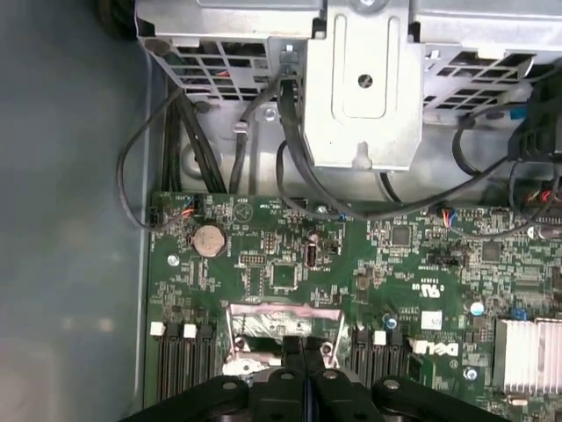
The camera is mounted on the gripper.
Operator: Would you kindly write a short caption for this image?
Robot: A black robotic gripper reaches over the green circuit board inside an open computer case.
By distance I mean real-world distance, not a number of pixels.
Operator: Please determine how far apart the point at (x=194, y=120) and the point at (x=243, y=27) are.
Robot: approx. 9.6 centimeters
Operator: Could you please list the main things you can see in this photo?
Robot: Circuit board, cables, metal bracket, heatsink, coin cell battery, black gripper
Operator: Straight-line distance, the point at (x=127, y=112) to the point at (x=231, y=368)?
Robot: approx. 16.2 centimeters
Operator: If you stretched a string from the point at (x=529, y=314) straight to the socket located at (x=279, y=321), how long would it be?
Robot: approx. 16.0 centimeters
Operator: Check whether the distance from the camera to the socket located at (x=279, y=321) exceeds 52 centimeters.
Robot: no
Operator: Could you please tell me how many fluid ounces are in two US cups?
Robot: There are 16 US fluid ounces in two US cups.
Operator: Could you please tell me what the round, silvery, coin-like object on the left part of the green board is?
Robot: It is a coin cell battery.
